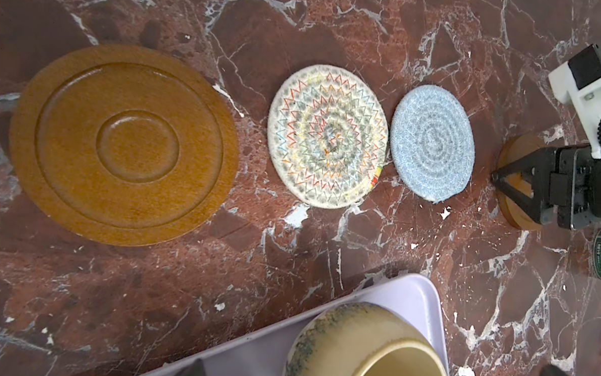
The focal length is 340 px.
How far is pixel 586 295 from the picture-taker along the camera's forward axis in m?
0.414

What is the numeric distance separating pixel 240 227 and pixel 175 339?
0.076 meters

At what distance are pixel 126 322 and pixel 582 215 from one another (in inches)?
13.86

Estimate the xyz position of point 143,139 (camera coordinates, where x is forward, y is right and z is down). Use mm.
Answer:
(226, -89, -27)

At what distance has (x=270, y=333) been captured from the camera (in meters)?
0.252

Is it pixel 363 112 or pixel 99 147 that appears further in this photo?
pixel 363 112

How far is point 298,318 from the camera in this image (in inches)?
9.72

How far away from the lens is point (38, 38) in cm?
21.8

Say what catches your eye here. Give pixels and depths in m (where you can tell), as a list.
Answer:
- cream rope-spiral coaster (327, 136)
- smooth brown wooden coaster (123, 141): 0.223 m
- grey-blue woven coaster (433, 143): 0.309 m

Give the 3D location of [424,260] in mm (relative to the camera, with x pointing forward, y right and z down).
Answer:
(309, 121, 66)

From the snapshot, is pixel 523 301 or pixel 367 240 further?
pixel 523 301

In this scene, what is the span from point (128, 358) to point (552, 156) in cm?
34.7

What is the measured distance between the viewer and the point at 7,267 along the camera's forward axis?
209mm

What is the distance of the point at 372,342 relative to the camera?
0.623 feet

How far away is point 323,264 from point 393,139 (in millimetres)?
119

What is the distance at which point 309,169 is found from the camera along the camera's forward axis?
263 mm

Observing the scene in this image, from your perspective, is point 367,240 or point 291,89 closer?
point 291,89

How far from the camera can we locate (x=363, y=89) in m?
0.282
